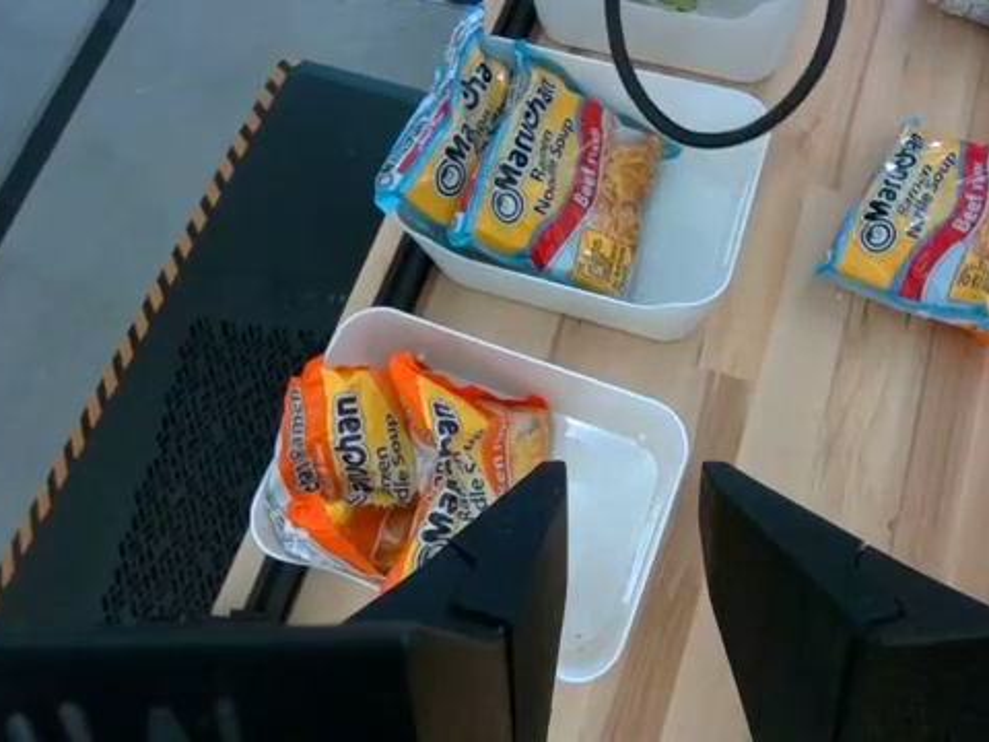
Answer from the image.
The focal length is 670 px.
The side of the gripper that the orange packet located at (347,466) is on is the left.
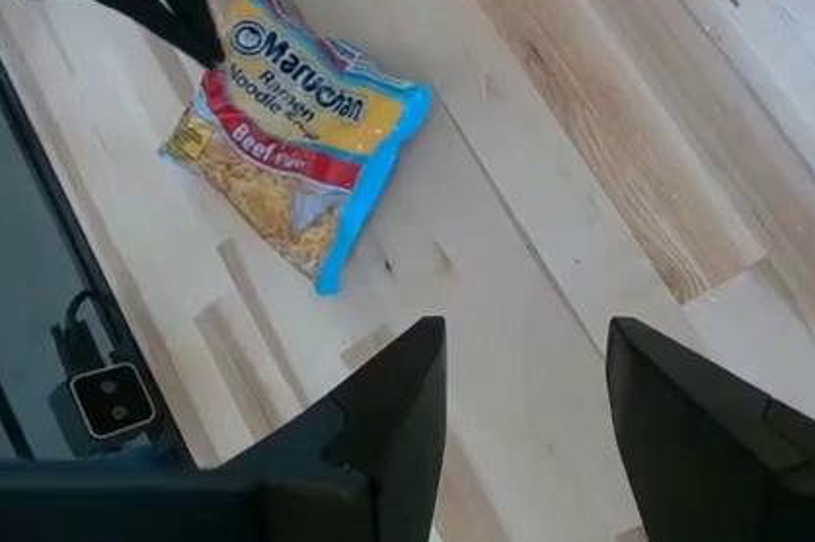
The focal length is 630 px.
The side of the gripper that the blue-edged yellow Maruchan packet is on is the left.
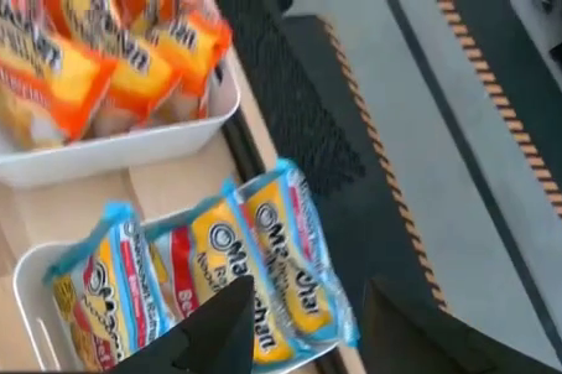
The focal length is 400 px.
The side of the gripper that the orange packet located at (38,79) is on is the left.
